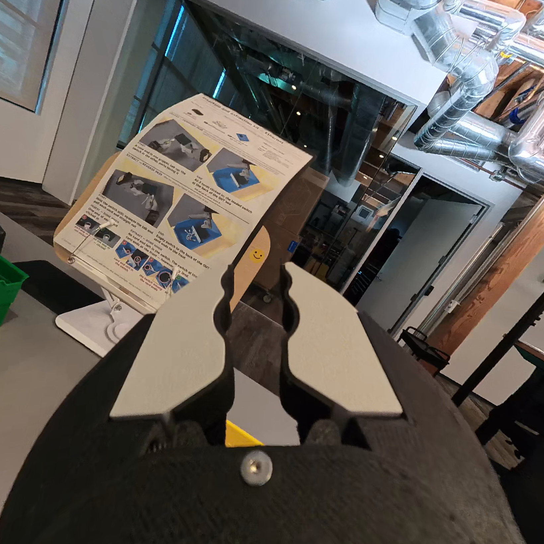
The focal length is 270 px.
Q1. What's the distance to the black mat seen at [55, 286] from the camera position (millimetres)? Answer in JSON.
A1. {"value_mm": 559}

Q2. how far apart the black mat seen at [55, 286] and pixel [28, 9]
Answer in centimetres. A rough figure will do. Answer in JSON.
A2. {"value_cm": 327}

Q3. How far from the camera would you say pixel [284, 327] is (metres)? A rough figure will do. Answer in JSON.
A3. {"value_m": 0.11}

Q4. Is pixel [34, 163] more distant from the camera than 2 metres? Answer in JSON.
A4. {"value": true}

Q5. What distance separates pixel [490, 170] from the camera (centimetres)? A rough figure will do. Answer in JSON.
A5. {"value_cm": 346}

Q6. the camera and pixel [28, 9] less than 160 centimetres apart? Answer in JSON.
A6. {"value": false}

